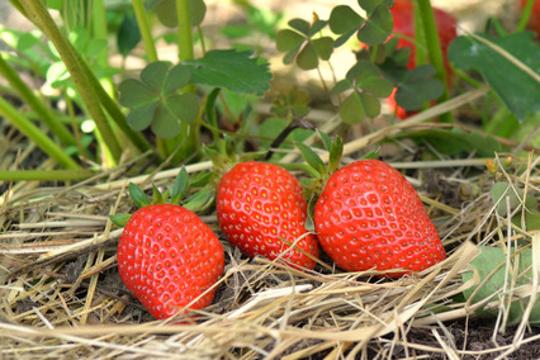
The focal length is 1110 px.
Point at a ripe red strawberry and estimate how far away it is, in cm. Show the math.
Position in the image: (375, 221)
Edge pixels: (325, 185), (436, 263)
Span in the image = √((436 - 325)² + (263 - 185)²) = 136 px
Actual span ≈ 3.9 cm
Depth = focal length · actual span / span in the image = 1110 · 3.9 / 136 = 31.8 cm
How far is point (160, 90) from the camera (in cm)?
34.3
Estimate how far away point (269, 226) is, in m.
0.322
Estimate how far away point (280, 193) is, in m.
0.326
